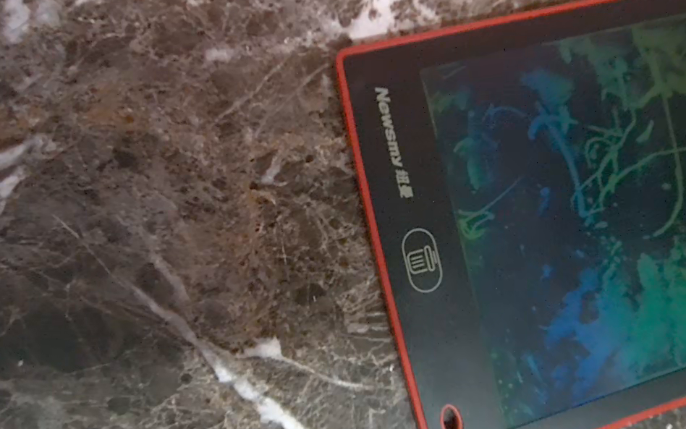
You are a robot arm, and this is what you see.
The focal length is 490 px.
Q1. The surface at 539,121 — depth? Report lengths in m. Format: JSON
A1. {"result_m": 0.175}

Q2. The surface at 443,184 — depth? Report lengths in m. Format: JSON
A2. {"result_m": 0.168}

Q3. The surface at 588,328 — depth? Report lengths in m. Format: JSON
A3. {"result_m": 0.168}

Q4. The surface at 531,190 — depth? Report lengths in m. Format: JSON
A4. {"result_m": 0.171}

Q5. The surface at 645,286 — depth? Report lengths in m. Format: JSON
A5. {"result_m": 0.173}

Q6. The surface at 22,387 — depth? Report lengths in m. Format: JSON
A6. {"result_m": 0.148}

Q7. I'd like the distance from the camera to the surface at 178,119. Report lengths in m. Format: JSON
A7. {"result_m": 0.163}

